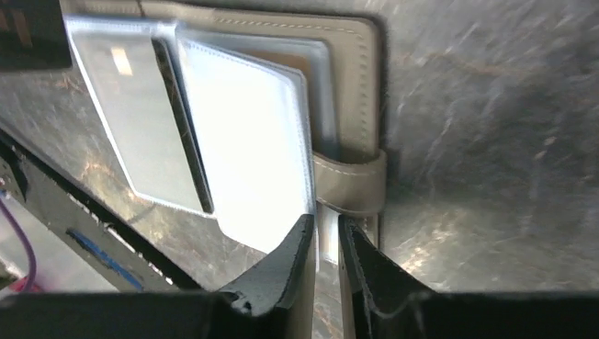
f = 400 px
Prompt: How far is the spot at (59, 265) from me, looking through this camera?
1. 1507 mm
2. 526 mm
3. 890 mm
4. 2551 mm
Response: 2

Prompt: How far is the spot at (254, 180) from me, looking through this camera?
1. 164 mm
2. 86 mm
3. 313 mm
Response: 1

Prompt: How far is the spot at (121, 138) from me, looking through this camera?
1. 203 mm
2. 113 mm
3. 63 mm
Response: 1

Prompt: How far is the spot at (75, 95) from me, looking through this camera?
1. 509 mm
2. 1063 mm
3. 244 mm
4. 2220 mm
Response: 3

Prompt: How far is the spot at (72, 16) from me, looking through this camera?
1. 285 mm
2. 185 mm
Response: 2

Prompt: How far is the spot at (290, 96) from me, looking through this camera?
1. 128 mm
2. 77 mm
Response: 1

